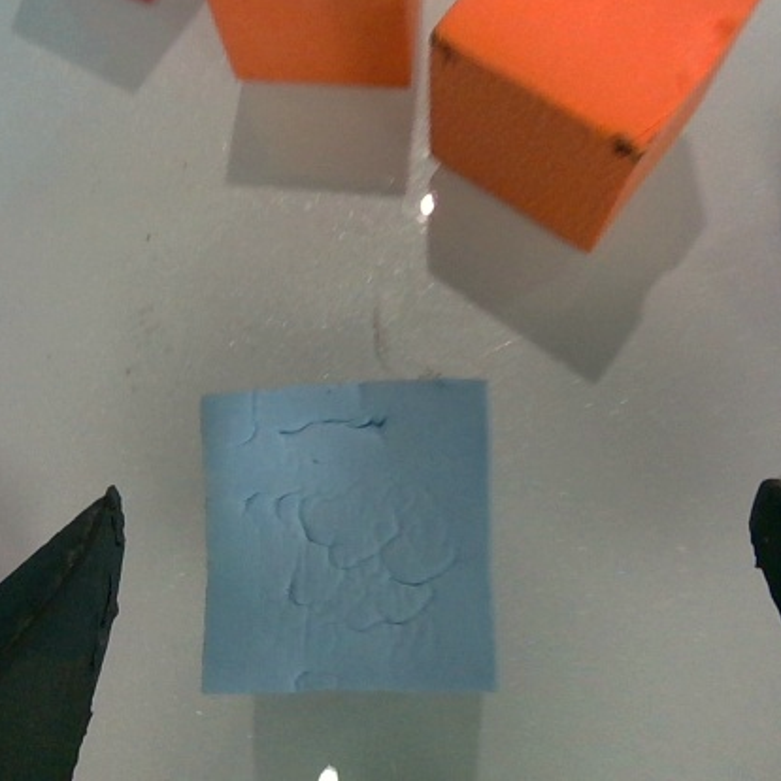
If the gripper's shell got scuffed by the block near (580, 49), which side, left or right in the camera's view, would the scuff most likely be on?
right
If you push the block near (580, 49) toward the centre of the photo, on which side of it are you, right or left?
right
